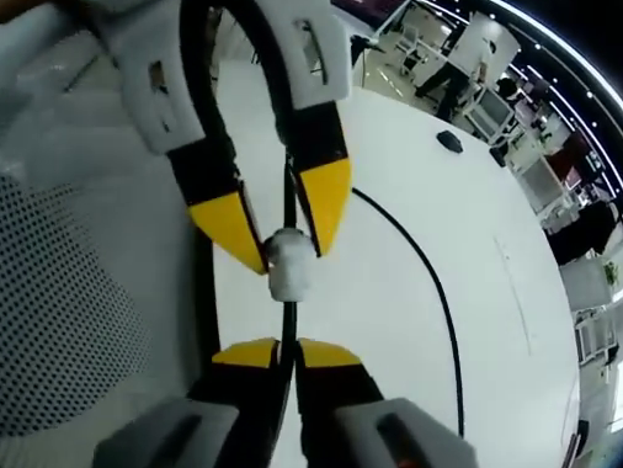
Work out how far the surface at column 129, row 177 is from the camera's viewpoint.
228 mm
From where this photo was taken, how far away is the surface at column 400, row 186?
410 mm
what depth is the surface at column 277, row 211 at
287 mm
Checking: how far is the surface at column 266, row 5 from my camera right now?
59 mm
